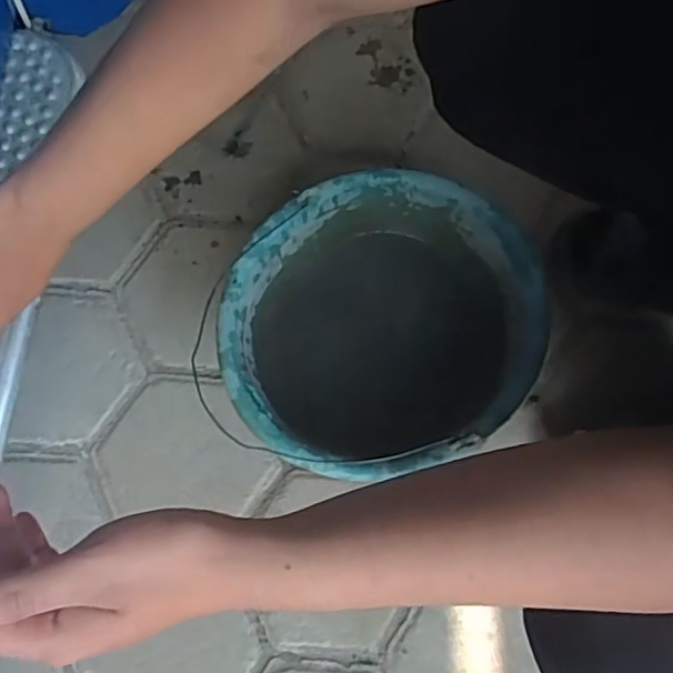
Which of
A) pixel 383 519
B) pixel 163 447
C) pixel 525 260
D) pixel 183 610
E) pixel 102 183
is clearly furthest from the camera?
pixel 163 447

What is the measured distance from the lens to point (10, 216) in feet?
1.538

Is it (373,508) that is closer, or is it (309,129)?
(373,508)

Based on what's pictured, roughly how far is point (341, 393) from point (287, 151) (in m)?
0.336

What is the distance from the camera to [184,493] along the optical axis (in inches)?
30.45

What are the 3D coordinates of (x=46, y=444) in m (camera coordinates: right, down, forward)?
(-0.342, 0.128, 0.787)

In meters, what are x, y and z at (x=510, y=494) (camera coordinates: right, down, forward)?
(0.091, 0.083, 0.348)

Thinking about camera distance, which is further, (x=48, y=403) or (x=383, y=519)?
(x=48, y=403)

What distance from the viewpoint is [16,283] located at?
499 mm

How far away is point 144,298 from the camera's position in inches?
32.60

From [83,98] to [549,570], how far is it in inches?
15.46

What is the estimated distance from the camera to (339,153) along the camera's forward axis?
2.935 feet

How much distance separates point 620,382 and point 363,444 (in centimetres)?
31.4

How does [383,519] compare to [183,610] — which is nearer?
[183,610]

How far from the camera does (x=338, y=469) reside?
0.567 m

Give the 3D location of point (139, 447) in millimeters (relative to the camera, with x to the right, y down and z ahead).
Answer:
(-233, 131, 789)

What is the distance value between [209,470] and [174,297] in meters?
0.217

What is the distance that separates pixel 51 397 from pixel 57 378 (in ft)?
0.077

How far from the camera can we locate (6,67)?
60.8cm

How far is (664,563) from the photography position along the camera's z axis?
0.330 metres

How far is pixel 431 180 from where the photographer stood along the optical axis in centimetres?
64.2

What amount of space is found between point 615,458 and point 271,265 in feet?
1.314

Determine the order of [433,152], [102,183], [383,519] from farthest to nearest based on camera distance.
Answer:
[433,152]
[102,183]
[383,519]
